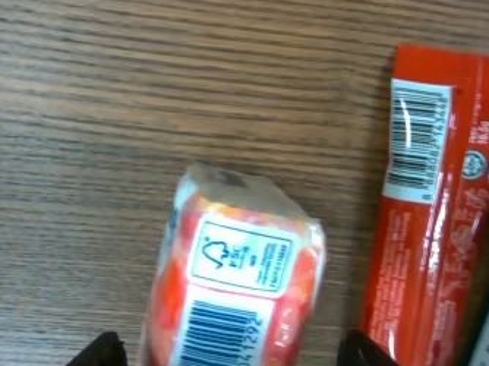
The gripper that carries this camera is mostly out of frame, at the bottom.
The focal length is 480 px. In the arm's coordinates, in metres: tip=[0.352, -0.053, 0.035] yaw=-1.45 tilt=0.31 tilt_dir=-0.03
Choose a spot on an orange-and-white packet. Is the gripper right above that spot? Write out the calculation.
Orange-and-white packet: pixel (234, 277)
Where the gripper would land: (230, 358)
Error right in the image ≈ 0.000 m
Error up in the image ≈ 0.020 m
Image right, in the arm's axes = (cos(yaw), sin(yaw)) = (cos(-1.45), sin(-1.45)) = (0.121, -0.993)
Image up, in the arm's axes = (-sin(yaw), cos(yaw)) = (0.993, 0.121)
Move = error right · image right + error up · image up = 0.000 · (0.121, -0.993) + 0.020 · (0.993, 0.121) = (0.020, 0.002) m
New position = tip + move = (0.352, -0.053) + (0.020, 0.002) = (0.372, -0.051) m
Length of the move = √(0.020² + 0.002²) = 0.02010 m
Lined up (within 0.02 m)? 0.02010 ≥ 0.02, so no
